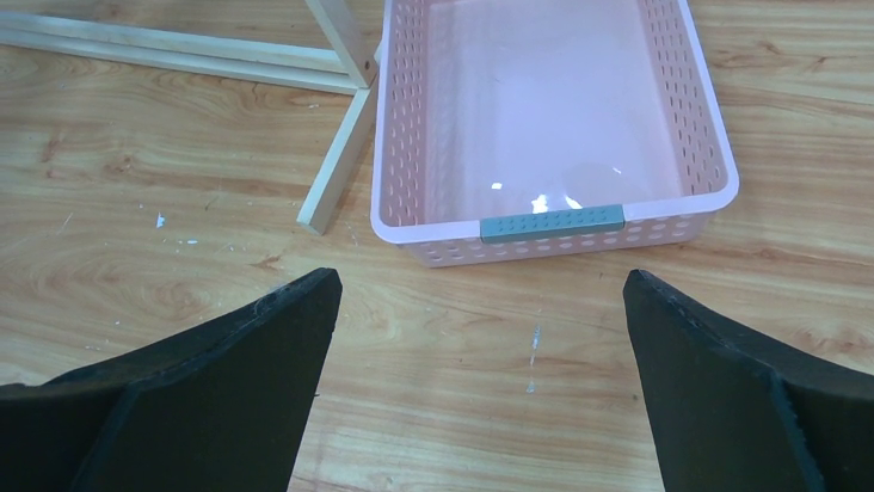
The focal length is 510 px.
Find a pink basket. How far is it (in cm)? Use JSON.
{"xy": [553, 151], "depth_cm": 39.8}
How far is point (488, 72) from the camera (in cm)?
44.2
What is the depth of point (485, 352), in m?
0.341
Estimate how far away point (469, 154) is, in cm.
40.8
